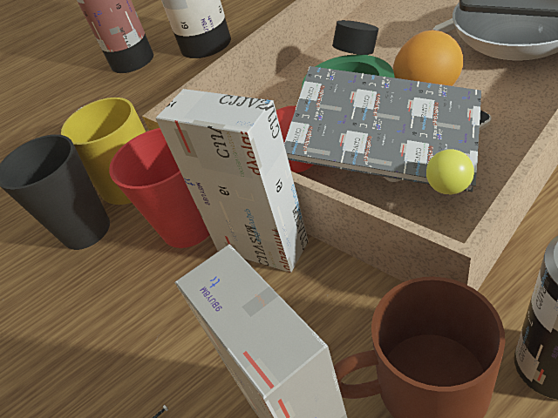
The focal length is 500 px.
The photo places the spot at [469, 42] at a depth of sixty-two centimetres.
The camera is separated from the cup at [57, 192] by forty-nine centimetres.
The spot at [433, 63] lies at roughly fifty-five centimetres from the camera.
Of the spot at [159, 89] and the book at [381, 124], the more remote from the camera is the spot at [159, 89].
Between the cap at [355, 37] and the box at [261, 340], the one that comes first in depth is the box.
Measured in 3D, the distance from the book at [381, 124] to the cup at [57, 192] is thirty-three centimetres.
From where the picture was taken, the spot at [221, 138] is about thirty-seven centimetres away.
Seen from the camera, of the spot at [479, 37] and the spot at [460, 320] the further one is the spot at [479, 37].
